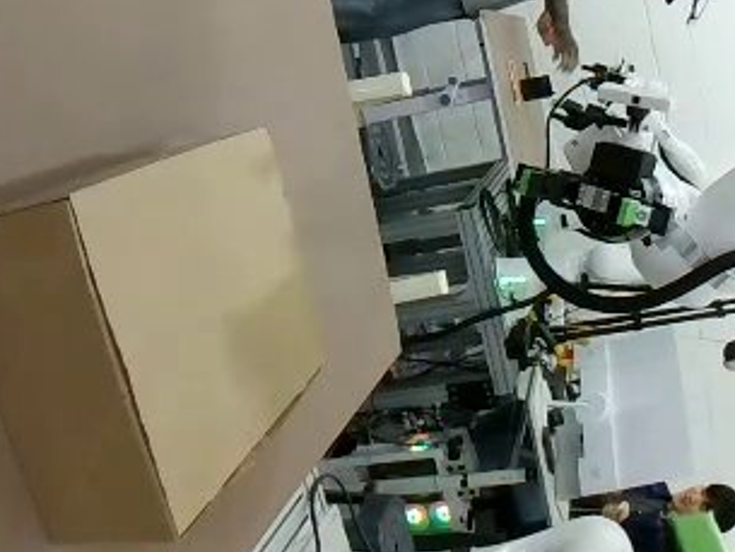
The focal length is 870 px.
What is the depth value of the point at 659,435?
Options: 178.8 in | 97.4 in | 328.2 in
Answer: 97.4 in
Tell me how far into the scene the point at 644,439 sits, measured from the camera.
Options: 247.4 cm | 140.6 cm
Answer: 247.4 cm
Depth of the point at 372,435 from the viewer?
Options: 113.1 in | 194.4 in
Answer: 113.1 in
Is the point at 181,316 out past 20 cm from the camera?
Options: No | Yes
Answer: Yes
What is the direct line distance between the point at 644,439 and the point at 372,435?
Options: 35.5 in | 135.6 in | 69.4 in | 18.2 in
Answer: 35.5 in
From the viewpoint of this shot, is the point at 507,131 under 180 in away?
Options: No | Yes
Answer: Yes
